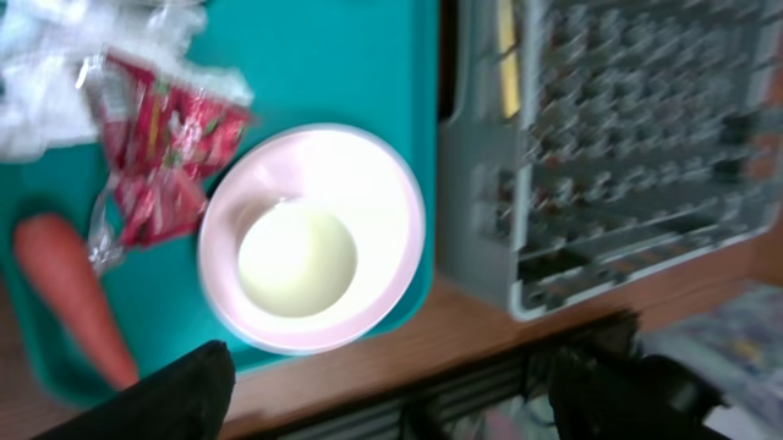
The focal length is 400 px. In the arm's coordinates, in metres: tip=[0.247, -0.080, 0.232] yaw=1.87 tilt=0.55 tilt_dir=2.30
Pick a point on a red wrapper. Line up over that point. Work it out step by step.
Red wrapper: pixel (173, 127)
Where the gripper would land: (237, 203)
Offset right in the picture ≈ -0.038 m
Offset up in the picture ≈ 0.055 m
Picture right, in the arm's axes = (cos(yaw), sin(yaw)) = (cos(1.87), sin(1.87)) = (-0.295, 0.956)
Picture up, in the arm's axes = (-sin(yaw), cos(yaw)) = (-0.956, -0.295)
Move = offset right × picture right + offset up × picture up = -0.038 × (-0.295, 0.956) + 0.055 × (-0.956, -0.295) = (-0.041, -0.053) m
Goal = tip + move = (0.247, -0.080) + (-0.041, -0.053) = (0.206, -0.133) m
Distance to move = √((-0.041)² + (-0.053)²) = 0.067 m
Lined up to begin with (within 0.02 m)? 0.067 ≥ 0.02, so no
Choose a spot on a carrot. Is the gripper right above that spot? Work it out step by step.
Carrot: pixel (50, 249)
Where the gripper would land: (237, 203)
Offset right in the picture ≈ -0.109 m
Offset up in the picture ≈ -0.017 m
Picture right, in the arm's axes = (cos(yaw), sin(yaw)) = (cos(1.87), sin(1.87)) = (-0.295, 0.956)
Picture up, in the arm's axes = (-sin(yaw), cos(yaw)) = (-0.956, -0.295)
Move = offset right × picture right + offset up × picture up = -0.109 × (-0.295, 0.956) + (-0.017) × (-0.956, -0.295) = (0.048, -0.099) m
Goal = tip + move = (0.247, -0.080) + (0.048, -0.099) = (0.295, -0.179) m
Distance to move = √(0.048² + (-0.099)²) = 0.110 m
Lined up (within 0.02 m)? 0.110 ≥ 0.02, so no
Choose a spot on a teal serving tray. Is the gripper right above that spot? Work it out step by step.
Teal serving tray: pixel (335, 56)
Where the gripper would land: (237, 203)
Offset right in the picture ≈ 0.082 m
Offset up in the picture ≈ 0.109 m
Picture right, in the arm's axes = (cos(yaw), sin(yaw)) = (cos(1.87), sin(1.87)) = (-0.295, 0.956)
Picture up, in the arm's axes = (-sin(yaw), cos(yaw)) = (-0.956, -0.295)
Move = offset right × picture right + offset up × picture up = 0.082 × (-0.295, 0.956) + 0.109 × (-0.956, -0.295) = (-0.128, 0.046) m
Goal = tip + move = (0.247, -0.080) + (-0.128, 0.046) = (0.119, -0.034) m
Distance to move = √((-0.128)² + 0.046²) = 0.136 m
Lined up (within 0.02 m)? 0.136 ≥ 0.02, so no
